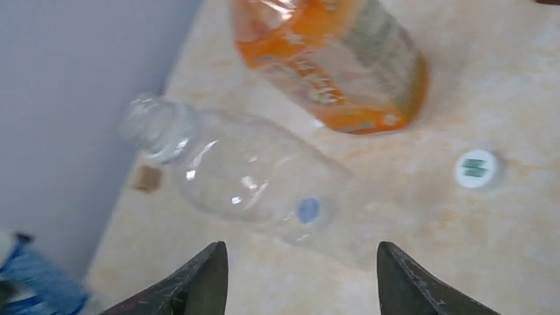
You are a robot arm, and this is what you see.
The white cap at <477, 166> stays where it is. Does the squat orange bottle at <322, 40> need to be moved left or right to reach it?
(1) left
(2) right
2
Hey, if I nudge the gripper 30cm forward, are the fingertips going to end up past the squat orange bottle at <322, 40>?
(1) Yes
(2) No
1
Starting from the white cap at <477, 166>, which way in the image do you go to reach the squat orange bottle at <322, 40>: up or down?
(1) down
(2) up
2
